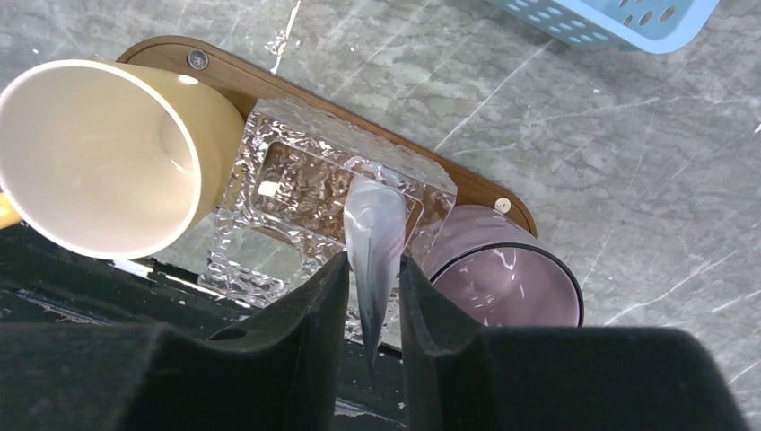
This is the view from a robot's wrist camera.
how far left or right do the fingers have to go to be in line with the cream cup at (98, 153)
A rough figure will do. 14 cm left
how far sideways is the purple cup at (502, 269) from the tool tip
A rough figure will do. 9 cm right
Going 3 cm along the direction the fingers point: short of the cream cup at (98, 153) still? yes
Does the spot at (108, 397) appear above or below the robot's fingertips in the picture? below
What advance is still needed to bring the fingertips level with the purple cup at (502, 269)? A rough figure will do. 7 cm
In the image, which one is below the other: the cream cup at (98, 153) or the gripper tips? the gripper tips
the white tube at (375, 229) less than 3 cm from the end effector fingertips yes
